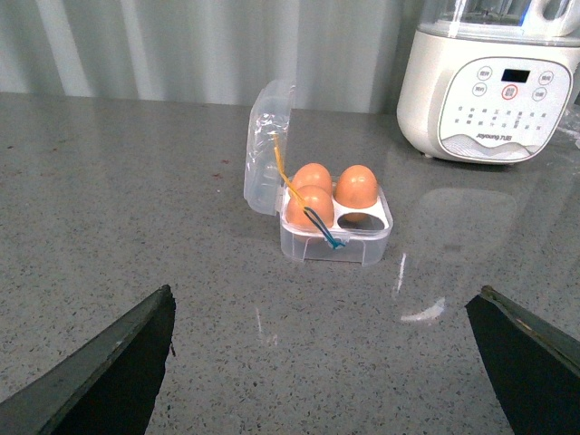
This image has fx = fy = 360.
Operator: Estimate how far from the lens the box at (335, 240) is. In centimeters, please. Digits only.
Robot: 30.3
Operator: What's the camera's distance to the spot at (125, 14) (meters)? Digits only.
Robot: 0.668
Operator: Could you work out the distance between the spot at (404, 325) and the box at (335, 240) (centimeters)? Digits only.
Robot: 8.5
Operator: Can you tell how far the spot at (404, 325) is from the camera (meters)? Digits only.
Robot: 0.267
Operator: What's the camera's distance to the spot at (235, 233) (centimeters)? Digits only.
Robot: 35.6
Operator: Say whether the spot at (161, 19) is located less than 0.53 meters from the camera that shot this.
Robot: no
